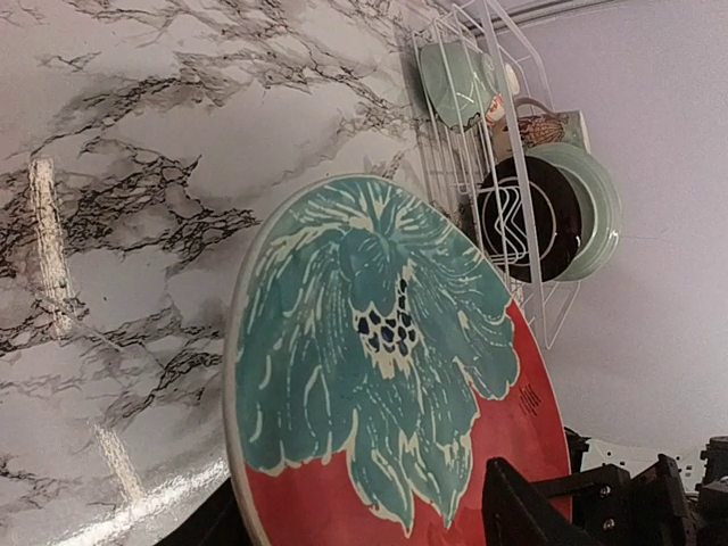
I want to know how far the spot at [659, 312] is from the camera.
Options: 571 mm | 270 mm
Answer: 571 mm
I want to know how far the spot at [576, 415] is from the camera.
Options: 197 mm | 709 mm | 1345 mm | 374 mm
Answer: 709 mm
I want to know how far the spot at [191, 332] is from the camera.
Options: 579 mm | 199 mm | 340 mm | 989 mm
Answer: 199 mm
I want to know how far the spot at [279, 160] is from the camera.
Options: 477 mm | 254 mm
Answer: 254 mm
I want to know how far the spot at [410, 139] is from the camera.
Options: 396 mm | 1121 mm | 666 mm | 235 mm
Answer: 396 mm
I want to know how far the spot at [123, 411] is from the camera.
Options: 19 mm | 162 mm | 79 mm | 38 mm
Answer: 162 mm
